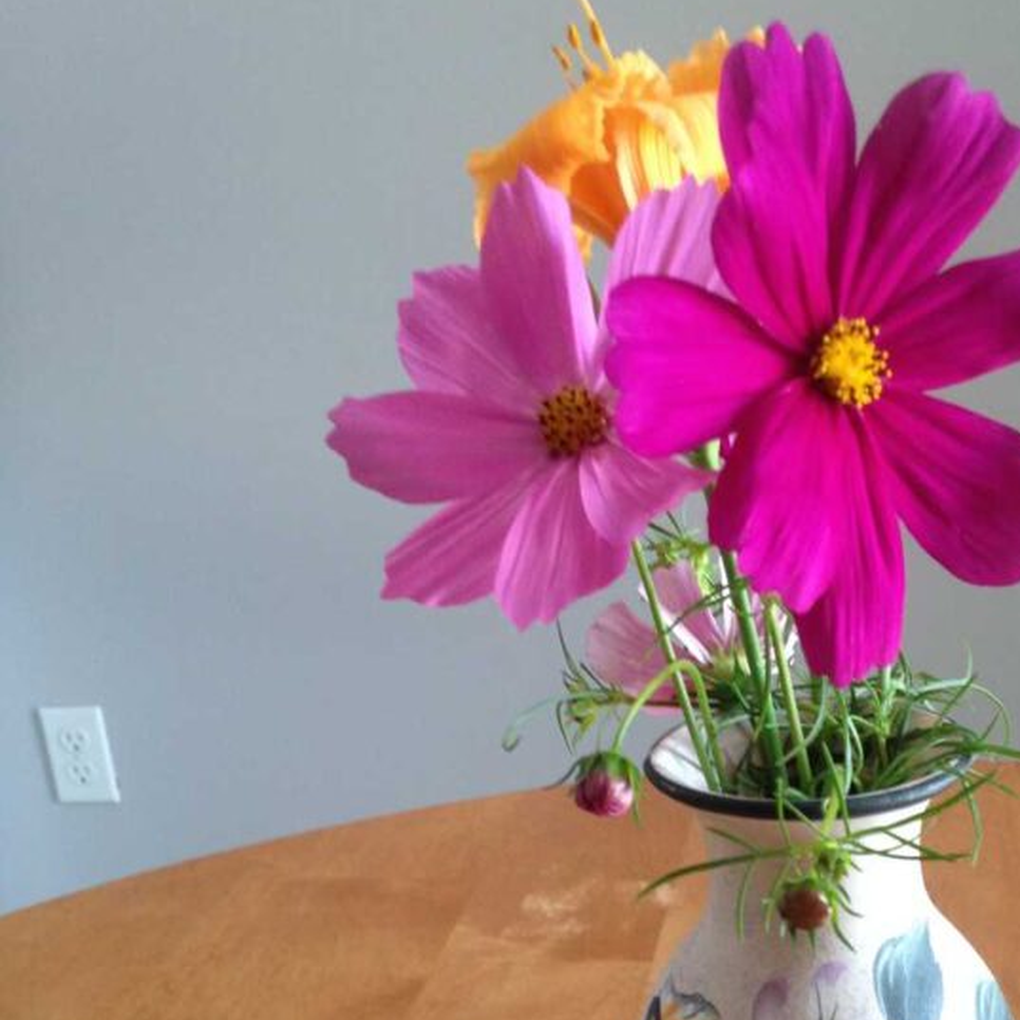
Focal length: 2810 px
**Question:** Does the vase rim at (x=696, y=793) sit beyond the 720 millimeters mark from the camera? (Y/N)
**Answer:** N

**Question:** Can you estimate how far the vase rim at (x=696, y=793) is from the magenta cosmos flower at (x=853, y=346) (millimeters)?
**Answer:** 92

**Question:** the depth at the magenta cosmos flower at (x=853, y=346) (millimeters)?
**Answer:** 460

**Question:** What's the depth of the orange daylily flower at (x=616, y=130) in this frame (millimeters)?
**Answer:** 470

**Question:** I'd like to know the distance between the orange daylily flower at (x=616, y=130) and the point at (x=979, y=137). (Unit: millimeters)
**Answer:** 62

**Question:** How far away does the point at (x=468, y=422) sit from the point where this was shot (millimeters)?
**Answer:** 468

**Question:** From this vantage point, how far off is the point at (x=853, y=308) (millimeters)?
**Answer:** 462

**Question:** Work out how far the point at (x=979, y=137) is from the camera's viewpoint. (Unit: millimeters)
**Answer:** 453

